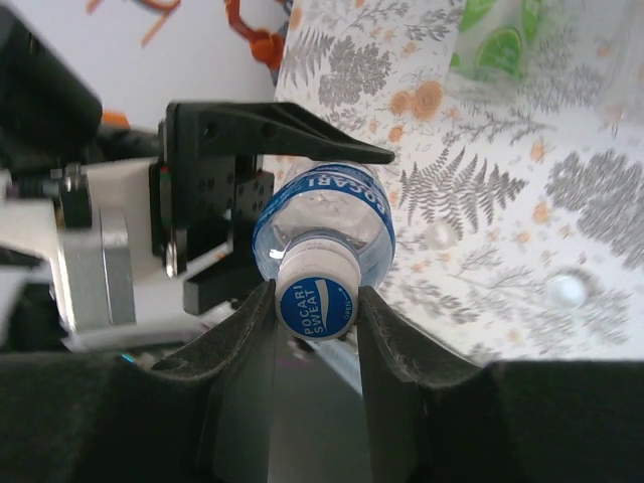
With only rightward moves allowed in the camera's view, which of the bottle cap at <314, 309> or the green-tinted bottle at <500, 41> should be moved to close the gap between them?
the bottle cap
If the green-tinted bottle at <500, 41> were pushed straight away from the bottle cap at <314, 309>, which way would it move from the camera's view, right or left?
right
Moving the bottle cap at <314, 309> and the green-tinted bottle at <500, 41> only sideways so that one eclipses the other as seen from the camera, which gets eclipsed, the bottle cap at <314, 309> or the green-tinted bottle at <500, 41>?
the green-tinted bottle
